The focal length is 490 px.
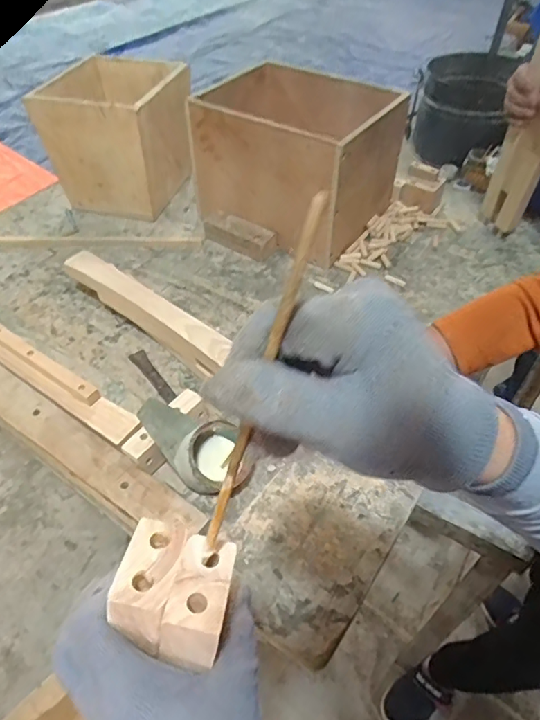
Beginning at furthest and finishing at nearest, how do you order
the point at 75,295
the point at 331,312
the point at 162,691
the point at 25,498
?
1. the point at 25,498
2. the point at 75,295
3. the point at 162,691
4. the point at 331,312

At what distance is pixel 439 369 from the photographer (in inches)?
7.41

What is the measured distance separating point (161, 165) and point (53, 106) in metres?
0.218

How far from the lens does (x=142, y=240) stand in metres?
1.005

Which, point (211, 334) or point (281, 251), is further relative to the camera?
point (281, 251)

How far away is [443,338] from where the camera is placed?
55.1 centimetres

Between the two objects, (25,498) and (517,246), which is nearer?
(517,246)

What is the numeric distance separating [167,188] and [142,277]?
0.910ft

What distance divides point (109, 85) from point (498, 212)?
2.937 feet

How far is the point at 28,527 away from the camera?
140.0 centimetres

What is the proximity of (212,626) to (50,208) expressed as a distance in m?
1.085

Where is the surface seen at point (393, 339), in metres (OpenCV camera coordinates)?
(0.044, -0.007, 0.176)

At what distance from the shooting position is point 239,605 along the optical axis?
0.281 m

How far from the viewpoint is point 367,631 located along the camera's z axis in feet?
3.974

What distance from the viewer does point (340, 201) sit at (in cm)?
84.7

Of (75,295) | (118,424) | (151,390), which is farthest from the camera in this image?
(75,295)

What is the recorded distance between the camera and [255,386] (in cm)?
17.0

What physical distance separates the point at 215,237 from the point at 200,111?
224 millimetres

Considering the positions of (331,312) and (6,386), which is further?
(6,386)

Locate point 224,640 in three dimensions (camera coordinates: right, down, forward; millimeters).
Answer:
(-24, 149, 263)

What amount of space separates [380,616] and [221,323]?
885 mm

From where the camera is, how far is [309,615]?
1.750ft

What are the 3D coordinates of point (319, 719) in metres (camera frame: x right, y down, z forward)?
(0.109, 0.794, 1.089)
